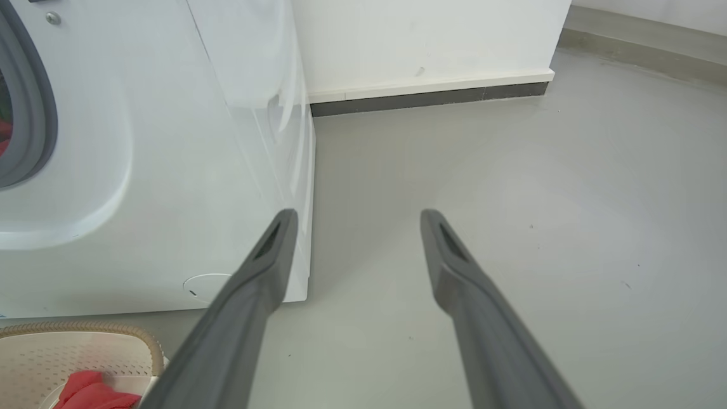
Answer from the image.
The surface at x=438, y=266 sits 9.1 centimetres from the camera.
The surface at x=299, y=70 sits 68.7 centimetres from the camera.
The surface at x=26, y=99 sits 23.6 centimetres from the camera.
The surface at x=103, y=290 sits 44.1 centimetres from the camera.
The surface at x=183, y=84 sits 22.4 centimetres from the camera.
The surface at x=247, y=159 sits 28.4 centimetres from the camera.
